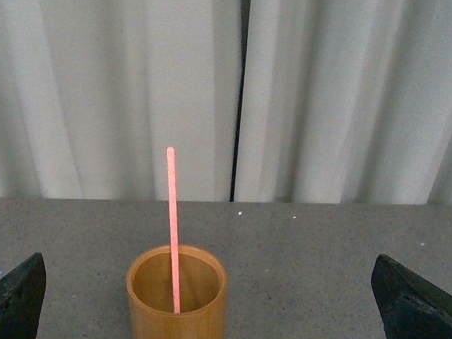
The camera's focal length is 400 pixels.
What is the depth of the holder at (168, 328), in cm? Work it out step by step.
Physical span ≈ 7.4 cm
Opposite edges: (132, 328), (224, 328)
Span in pixels = 224 - 132 = 92 px
Distance from the camera = focal length * physical span / span in pixels = 400 * 7.4 / 92 = 32.2 cm
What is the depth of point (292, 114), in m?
0.599
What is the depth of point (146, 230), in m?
0.581
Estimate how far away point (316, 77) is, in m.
0.557
